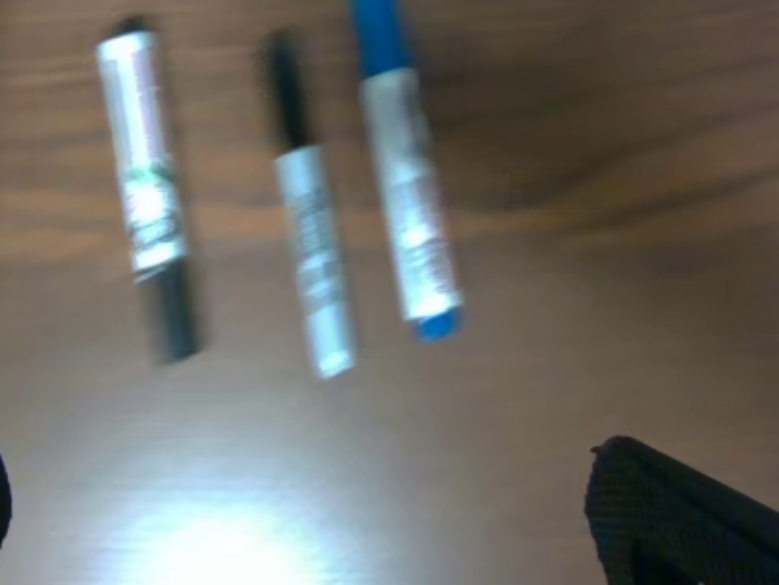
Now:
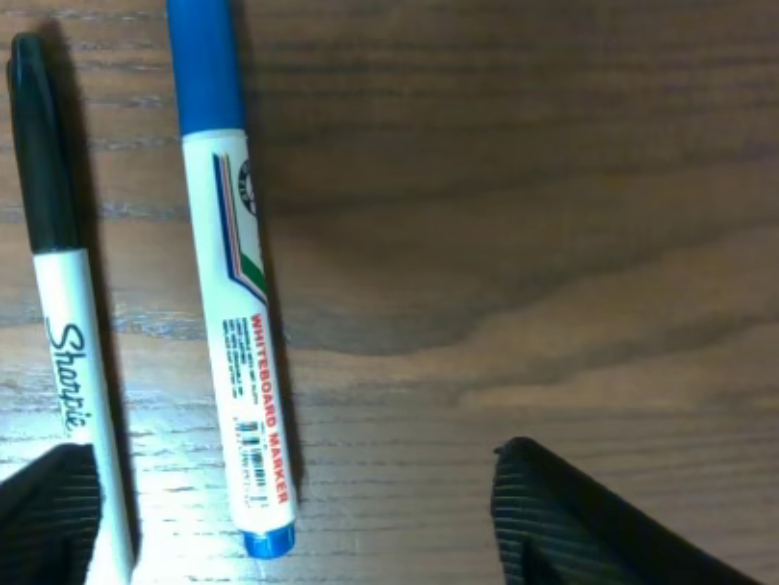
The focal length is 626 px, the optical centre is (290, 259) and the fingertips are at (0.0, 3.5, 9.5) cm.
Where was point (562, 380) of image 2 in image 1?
[629, 223]
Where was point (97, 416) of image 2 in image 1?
[331, 246]
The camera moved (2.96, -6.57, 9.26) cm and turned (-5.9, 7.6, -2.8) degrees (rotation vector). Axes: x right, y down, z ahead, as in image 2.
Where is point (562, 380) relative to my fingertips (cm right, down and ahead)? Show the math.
Match in image 1: (629, 223)
Lens distortion: small
With the camera's turn undone = (629, 223) rotated by (5.9, -7.6, 2.8) degrees = (534, 176)
Parallax in y = 176 - 380 = -204 px
Pixels from centre = 176 - 259 = -83 px
Depth = (focal length * move down - pixels from centre * move ahead) / parallax = (626 * (-6.57) - (-83) * 9.26) / (-204) = (-4112.82 - (-768.58)) / (-204) = -3344.24 / (-204) = 16.4 cm
Right of the camera = (x - centre x) * depth / focal length = (562 - 290) * 16.4 / 626 = 7.1 cm
Down from the camera = (y - centre y) * depth / focal length = (380 - 259) * 16.4 / 626 = 3.2 cm
Offset = (right, down, depth) - fingertips = (7.1, 3.2, 16.4) - (0.0, 3.5, 9.5) = (7.1, -0.3, 6.9) cm
Between the fingers? no
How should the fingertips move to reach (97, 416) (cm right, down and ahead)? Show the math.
Match in image 1: (331, 246)
Lens distortion: small
With the camera's turn undone = (331, 246) rotated by (5.9, -7.6, 2.8) degrees = (250, 181)
Parallax in y = 181 - 416 = -235 px
Pixels from centre = 181 - 259 = -78 px
Depth = (focal length * move down - pixels from centre * move ahead) / parallax = (626 * (-6.57) - (-78) * 9.26) / (-235) = (-4112.82 - (-722.28)) / (-235) = -3390.54 / (-235) = 14.4 cm
Right of the camera = (x - centre x) * depth / focal length = (97 - 290) * 14.4 / 626 = -4.4 cm
Down from the camera = (y - centre y) * depth / focal length = (416 - 259) * 14.4 / 626 = 3.6 cm
Offset = (right, down, depth) - fingertips = (-4.4, 3.6, 14.4) - (0.0, 3.5, 9.5) = (-4.4, 0.1, 4.9) cm
Between the fingers? no
